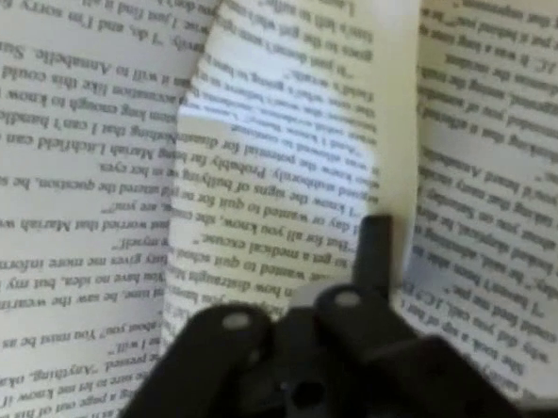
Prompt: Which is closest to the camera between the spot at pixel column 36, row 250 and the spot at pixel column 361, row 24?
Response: the spot at pixel column 361, row 24

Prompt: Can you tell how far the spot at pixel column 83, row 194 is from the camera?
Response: about 0.191m

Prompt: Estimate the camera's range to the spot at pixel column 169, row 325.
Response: about 0.205m

